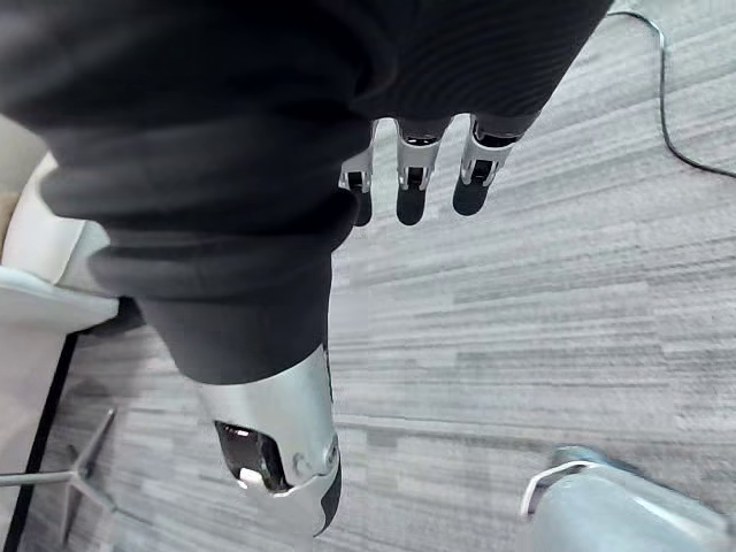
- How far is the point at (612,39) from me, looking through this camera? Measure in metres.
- 0.647 metres.
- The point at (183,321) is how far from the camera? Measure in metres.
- 0.062 metres.
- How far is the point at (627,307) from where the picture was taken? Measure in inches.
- 20.5 inches.
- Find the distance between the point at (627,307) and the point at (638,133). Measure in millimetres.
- 299 millimetres.
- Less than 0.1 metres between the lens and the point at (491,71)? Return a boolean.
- True
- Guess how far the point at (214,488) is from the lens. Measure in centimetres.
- 84.6 centimetres.
